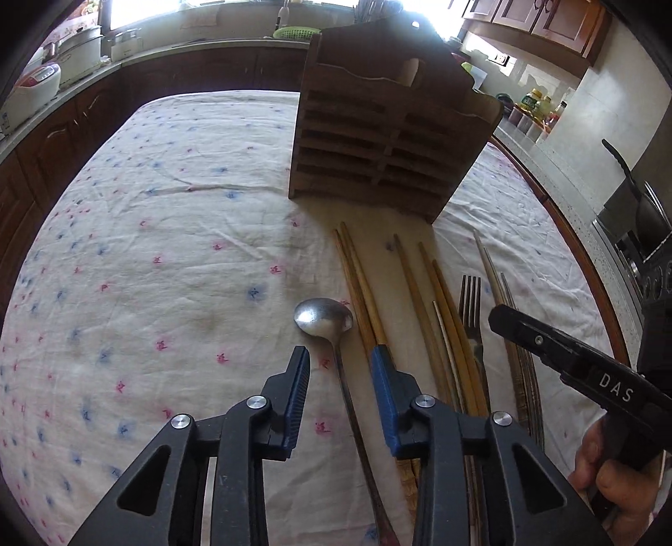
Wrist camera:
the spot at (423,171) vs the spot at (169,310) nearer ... The spot at (169,310)
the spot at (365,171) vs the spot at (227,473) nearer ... The spot at (227,473)
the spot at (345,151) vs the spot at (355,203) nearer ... The spot at (345,151)
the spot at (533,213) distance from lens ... 0.346 m
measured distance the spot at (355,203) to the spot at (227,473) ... 0.214 m
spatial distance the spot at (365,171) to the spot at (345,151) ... 0.025 m
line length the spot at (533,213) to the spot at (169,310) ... 0.511 m
